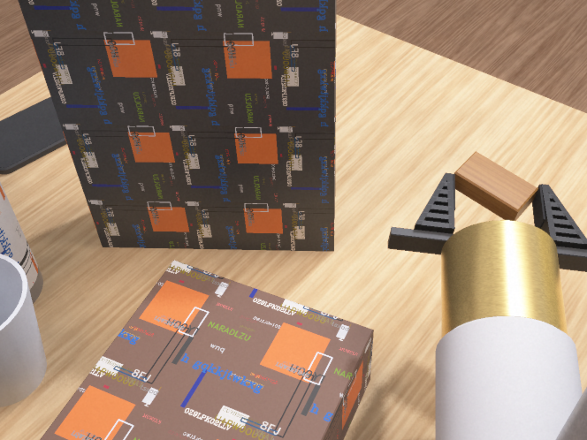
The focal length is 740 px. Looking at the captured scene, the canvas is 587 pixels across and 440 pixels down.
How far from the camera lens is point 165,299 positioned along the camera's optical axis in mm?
507

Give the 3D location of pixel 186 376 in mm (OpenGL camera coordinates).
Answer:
(-67, -98, -465)

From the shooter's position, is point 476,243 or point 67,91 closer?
point 476,243

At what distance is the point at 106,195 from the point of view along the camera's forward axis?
1.906 ft

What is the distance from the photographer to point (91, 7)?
18.08 inches

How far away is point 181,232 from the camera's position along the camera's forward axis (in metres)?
0.61

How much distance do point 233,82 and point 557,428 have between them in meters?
0.30

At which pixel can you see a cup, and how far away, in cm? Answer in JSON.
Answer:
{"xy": [9, 348], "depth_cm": 48.2}

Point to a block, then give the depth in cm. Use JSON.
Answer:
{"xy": [494, 187], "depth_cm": 44.7}

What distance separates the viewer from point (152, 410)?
17.71 inches

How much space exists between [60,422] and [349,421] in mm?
186

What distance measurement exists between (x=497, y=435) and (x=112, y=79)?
0.33 metres

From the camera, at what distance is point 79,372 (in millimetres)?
545

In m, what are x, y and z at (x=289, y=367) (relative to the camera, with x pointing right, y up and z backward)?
(-0.002, -0.093, -0.467)

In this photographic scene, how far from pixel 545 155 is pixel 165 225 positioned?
0.36 metres

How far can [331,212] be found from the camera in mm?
580

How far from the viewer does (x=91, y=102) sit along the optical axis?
51.4 cm

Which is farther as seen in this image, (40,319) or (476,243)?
(40,319)

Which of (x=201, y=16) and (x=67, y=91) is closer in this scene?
(x=201, y=16)
